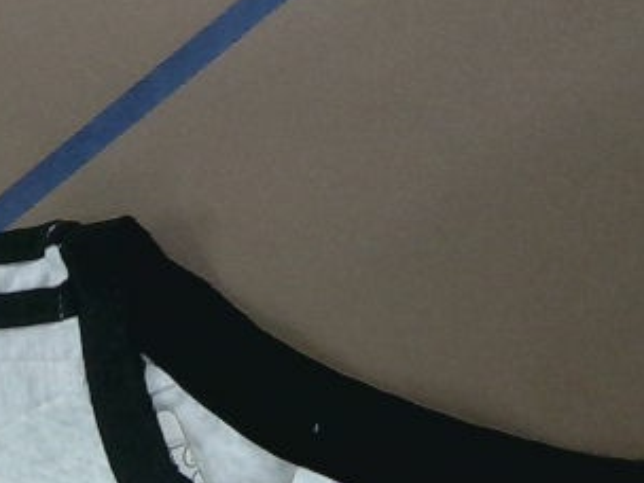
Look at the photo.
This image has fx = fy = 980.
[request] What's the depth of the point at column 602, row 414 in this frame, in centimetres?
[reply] 26.7
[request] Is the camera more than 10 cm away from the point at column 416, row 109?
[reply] yep
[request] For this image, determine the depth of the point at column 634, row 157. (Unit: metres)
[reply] 0.268
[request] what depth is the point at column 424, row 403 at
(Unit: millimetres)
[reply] 276
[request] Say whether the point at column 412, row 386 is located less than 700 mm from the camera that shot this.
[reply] yep
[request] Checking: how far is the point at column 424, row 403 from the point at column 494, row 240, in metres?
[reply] 0.049
